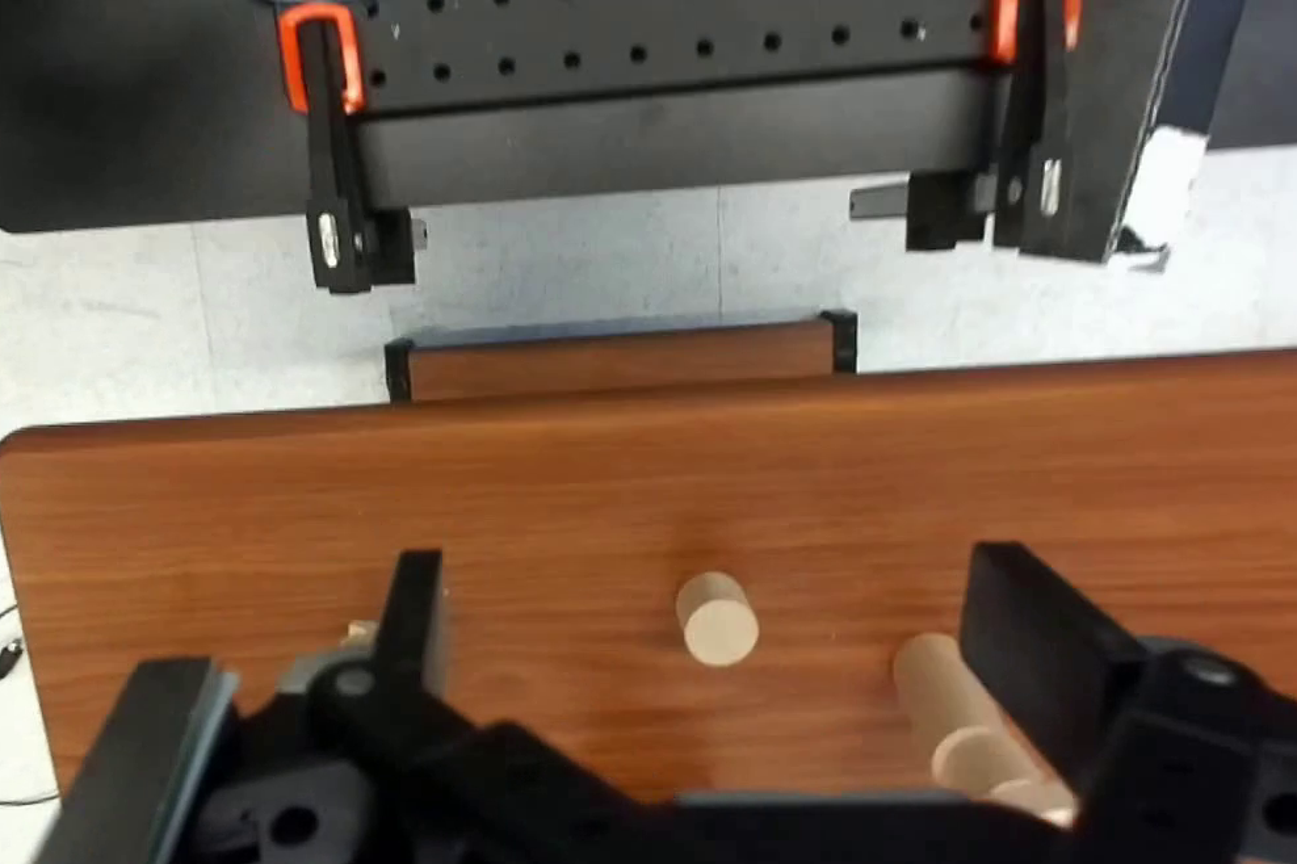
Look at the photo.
the cylindrical block seen at [713, 608] grip opening: 0.028 meters
